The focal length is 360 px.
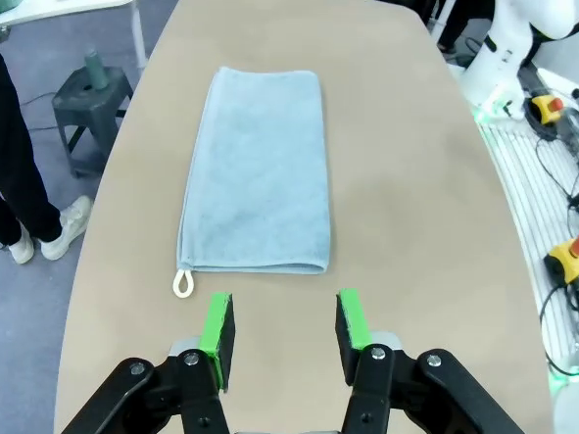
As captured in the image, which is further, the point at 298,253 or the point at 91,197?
the point at 91,197

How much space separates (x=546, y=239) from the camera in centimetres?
64.5

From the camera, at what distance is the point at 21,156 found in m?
0.81

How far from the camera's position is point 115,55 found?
1.91 meters

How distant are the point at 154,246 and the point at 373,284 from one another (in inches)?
10.09

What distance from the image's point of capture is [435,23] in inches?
63.93

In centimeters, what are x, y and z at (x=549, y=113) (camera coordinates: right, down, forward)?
(76.2, -30.3, 81.3)

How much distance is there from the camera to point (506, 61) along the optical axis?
69.4 cm

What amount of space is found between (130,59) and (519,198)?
213.4 centimetres

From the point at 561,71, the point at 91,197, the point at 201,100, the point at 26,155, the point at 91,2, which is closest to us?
the point at 201,100

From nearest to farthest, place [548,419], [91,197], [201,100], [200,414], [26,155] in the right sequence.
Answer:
[200,414], [548,419], [201,100], [26,155], [91,197]

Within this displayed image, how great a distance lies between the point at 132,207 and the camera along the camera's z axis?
1.343ft

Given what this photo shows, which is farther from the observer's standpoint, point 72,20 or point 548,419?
point 72,20

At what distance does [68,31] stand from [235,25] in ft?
7.63

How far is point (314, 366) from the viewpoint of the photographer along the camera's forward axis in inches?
13.47

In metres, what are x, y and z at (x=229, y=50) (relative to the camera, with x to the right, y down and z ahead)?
(-0.108, -0.304, 0.594)

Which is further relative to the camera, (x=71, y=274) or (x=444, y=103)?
(x=71, y=274)

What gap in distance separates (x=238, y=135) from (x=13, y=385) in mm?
1316

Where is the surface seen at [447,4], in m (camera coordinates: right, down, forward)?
(0.803, -1.074, 1.448)

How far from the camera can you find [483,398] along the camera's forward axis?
0.254 feet

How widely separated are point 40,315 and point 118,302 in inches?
44.11

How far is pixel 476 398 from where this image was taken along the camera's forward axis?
7.8 cm

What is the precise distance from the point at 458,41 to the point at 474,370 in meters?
2.17
